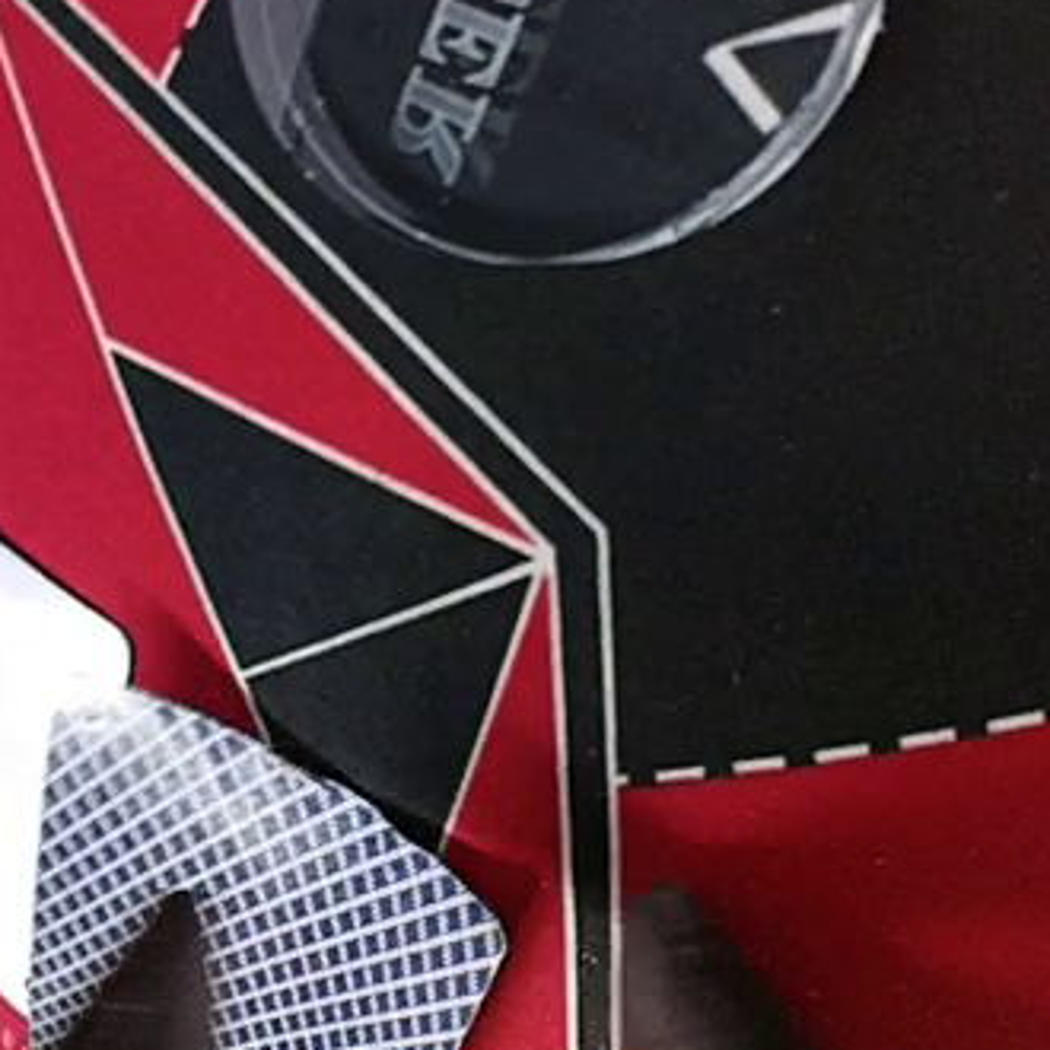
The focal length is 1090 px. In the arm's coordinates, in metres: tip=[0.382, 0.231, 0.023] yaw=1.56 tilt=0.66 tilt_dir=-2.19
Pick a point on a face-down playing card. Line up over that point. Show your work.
Face-down playing card: pixel (351, 956)
Going straight down, the gripper lands at: (466, 892)
Gap right in the image ~ -0.014 m
Gap up in the image ~ -0.012 m
Image right, in the arm's axes = (cos(yaw), sin(yaw)) = (cos(1.56), sin(1.56)) = (0.011, 1.000)
Image up, in the arm's axes = (-sin(yaw), cos(yaw)) = (-1.000, 0.011)
Move = gap right * image right + gap up * image up = -0.014 * (0.011, 1.000) + (-0.012) * (-1.000, 0.011) = (0.012, -0.014) m
Target = tip + move = (0.382, 0.231) + (0.012, -0.014) = (0.394, 0.217) m
Distance to move = sqrt(0.012**2 + (-0.014)**2) = 0.018 m
Lined up before the move (within 0.02 m)? 0.018 < 0.02, so yes
